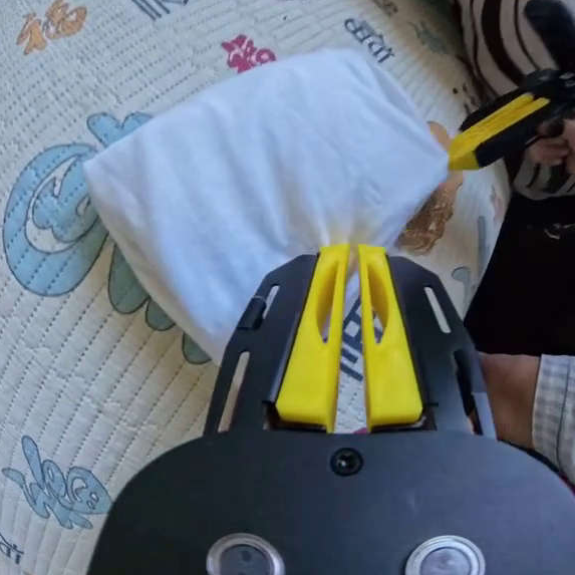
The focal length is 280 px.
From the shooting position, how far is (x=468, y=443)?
4.6 centimetres

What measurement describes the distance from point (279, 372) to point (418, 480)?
0.143ft

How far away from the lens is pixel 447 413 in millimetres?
57

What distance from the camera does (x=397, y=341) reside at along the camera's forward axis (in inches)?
3.01

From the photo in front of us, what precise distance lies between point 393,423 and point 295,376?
28mm

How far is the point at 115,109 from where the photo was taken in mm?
166

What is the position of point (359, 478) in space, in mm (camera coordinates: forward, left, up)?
(48, -12, -37)

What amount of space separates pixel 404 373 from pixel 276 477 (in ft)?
0.133

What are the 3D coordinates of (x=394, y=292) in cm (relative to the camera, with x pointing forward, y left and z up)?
(9.1, -3.6, -0.2)

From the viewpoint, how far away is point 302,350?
0.081 m

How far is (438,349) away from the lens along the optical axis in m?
0.071

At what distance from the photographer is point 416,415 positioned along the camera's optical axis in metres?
0.060

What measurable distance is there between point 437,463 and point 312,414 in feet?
0.101

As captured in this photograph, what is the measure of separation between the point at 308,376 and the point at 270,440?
0.022m

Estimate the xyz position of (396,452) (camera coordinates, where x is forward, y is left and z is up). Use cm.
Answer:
(5.0, -2.0, -3.4)

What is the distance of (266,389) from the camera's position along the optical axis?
73 millimetres

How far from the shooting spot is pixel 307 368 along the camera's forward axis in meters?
0.077

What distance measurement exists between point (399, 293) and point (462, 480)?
0.061 meters
